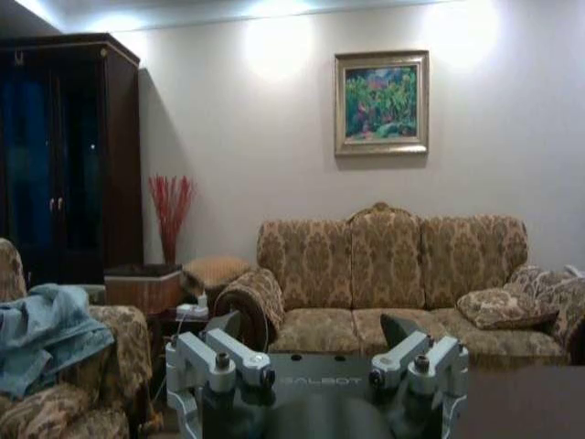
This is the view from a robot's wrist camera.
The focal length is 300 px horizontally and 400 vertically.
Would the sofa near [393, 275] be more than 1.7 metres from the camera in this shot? Yes.
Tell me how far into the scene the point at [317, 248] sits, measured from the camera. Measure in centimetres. Around 233.3 centimetres.
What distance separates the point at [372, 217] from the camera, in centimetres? Around 236.3 centimetres.
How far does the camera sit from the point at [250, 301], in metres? Around 1.813 metres.
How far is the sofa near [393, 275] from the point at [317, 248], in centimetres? Around 59.4 centimetres.
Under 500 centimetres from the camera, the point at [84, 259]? Yes.
